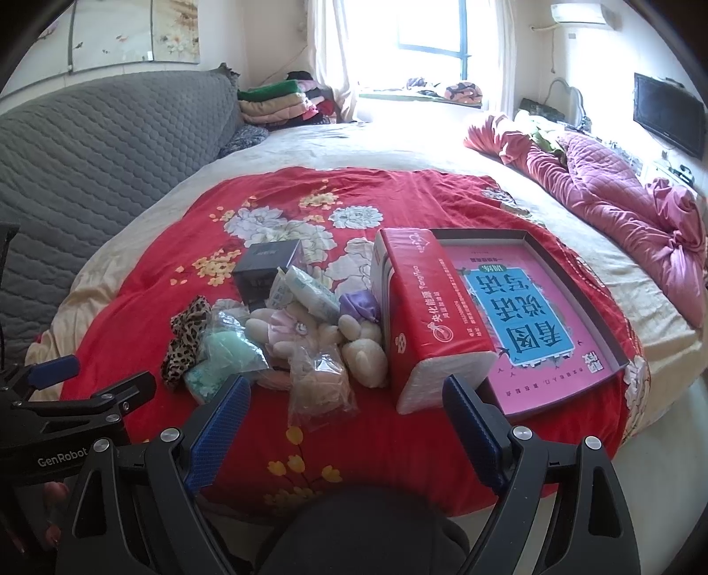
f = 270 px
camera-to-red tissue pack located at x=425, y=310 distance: 213 mm.
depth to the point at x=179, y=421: 224 mm.
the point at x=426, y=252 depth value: 271 mm.
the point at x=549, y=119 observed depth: 1884 mm.
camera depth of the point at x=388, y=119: 2392 mm.
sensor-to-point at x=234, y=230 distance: 511 mm.
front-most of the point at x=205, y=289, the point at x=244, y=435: The point at x=244, y=435.
